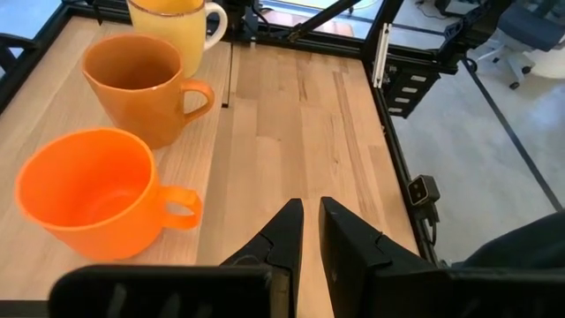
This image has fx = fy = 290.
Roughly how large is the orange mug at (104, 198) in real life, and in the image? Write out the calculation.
Real size ≈ 10.7 cm
Opposite edges: (47, 144), (151, 242)
Apparent size = √((151 − 47)² + (242 − 144)²) = 143 px
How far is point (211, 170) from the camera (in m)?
0.506
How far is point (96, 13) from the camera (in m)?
0.657
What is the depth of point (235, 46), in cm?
73.3
